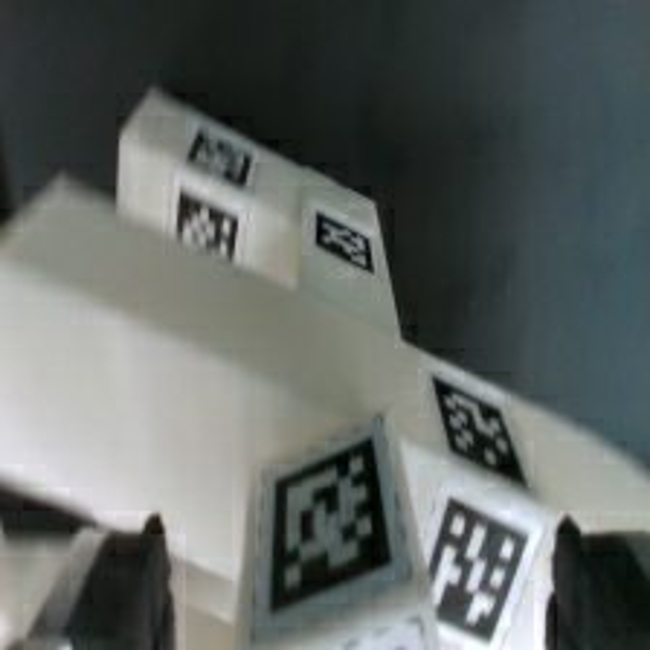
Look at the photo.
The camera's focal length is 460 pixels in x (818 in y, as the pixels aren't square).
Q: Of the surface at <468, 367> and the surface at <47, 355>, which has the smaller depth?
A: the surface at <47, 355>
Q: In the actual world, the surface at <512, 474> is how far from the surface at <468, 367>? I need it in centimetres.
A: about 10.3 cm
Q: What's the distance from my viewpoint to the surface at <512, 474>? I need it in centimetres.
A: about 10.4 cm
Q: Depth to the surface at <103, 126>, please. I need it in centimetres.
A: about 17.6 cm
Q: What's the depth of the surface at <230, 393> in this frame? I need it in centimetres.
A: about 9.2 cm
